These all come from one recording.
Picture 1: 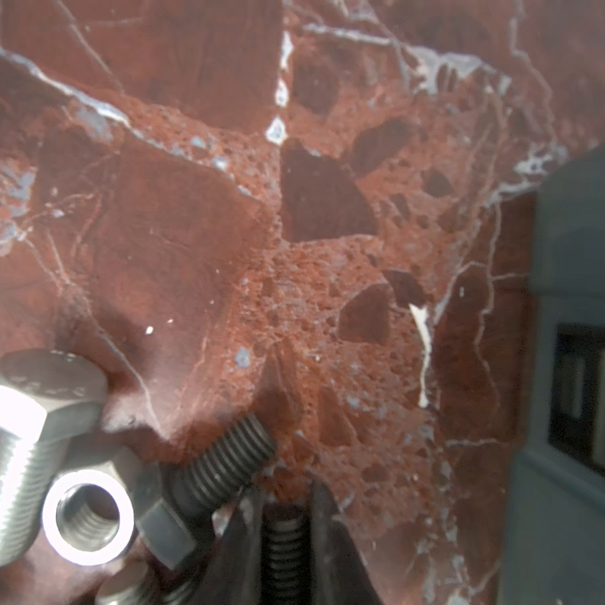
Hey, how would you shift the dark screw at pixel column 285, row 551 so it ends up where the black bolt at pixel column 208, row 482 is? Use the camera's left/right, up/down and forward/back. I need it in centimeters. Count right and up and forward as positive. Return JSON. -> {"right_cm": -1.9, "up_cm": 1.5, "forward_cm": 0.1}
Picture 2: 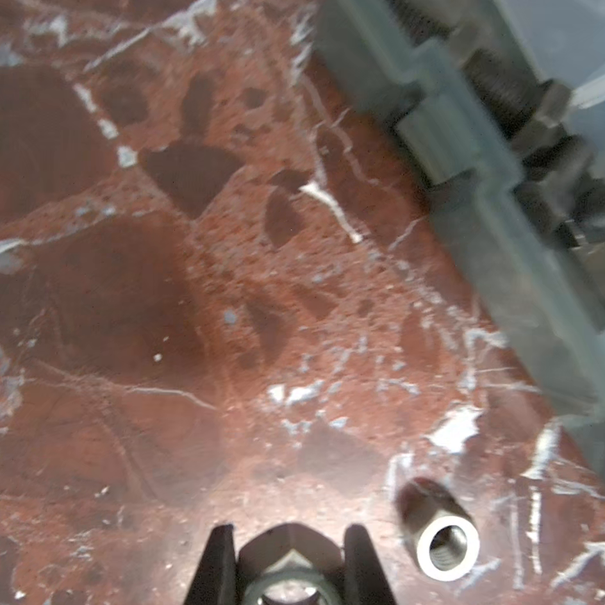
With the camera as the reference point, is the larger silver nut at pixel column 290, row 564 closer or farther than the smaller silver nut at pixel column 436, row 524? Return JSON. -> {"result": "closer"}
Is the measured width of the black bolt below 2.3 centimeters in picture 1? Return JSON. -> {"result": true}
